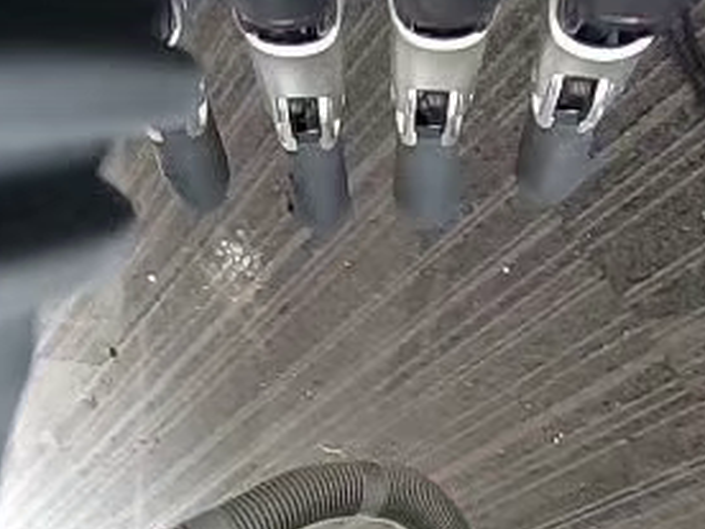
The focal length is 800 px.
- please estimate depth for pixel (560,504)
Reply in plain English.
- In this image, the depth of pixel (560,504) is roughly 824 mm.
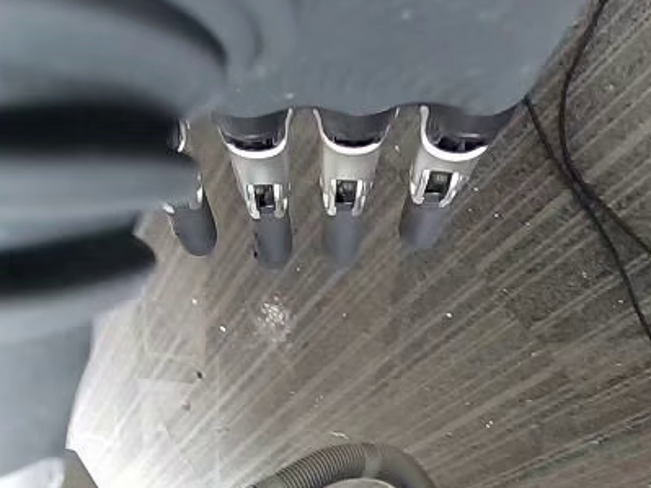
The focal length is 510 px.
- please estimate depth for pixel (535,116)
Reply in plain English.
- In this image, the depth of pixel (535,116) is roughly 643 mm.
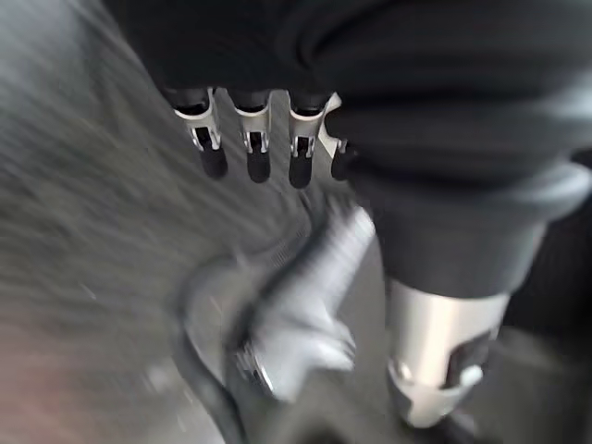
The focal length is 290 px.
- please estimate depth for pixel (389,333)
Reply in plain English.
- In this image, the depth of pixel (389,333) is roughly 70 mm.
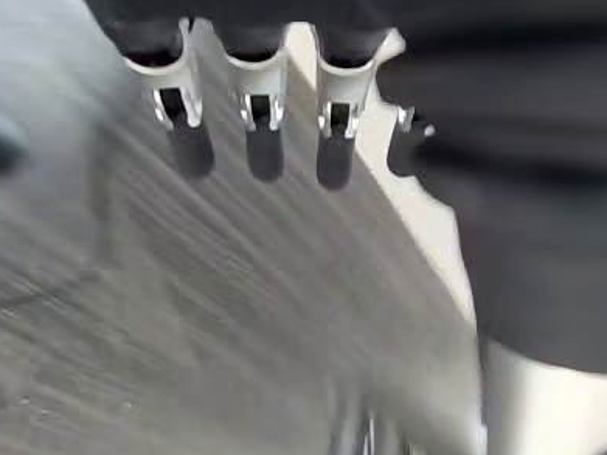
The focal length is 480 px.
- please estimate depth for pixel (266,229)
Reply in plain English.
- In this image, the depth of pixel (266,229) is roughly 749 mm.
